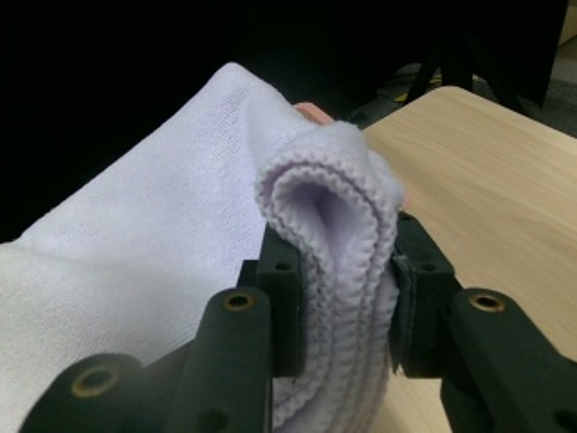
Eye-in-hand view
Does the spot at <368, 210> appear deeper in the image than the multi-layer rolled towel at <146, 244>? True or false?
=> False
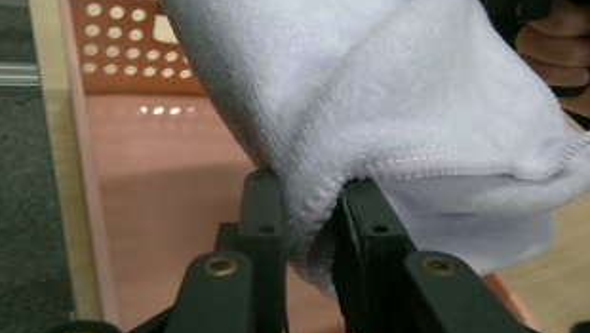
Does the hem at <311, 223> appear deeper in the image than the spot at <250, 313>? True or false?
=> True
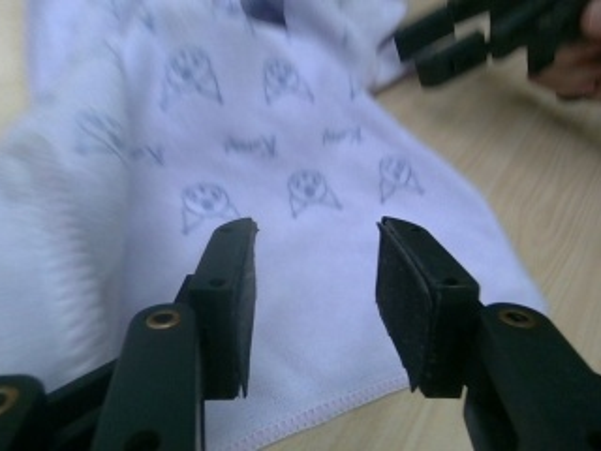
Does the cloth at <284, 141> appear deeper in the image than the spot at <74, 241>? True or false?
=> True
